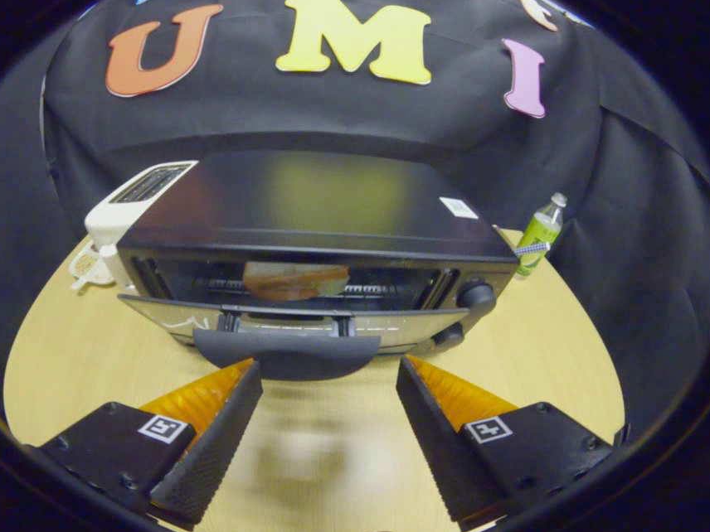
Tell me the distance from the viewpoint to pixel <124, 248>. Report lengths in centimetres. ~13.3cm.
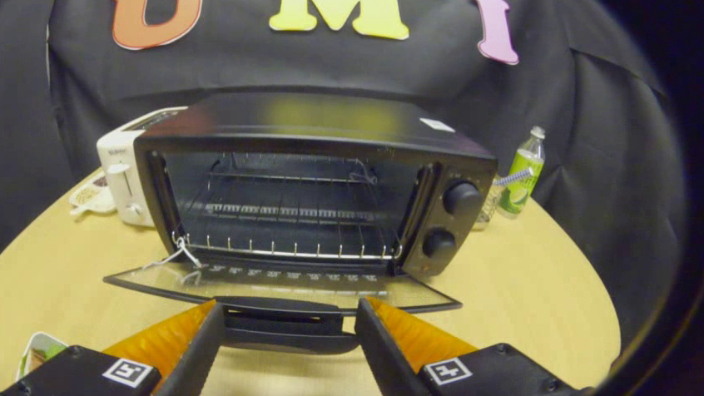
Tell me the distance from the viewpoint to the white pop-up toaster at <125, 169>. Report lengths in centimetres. ~24.5cm.
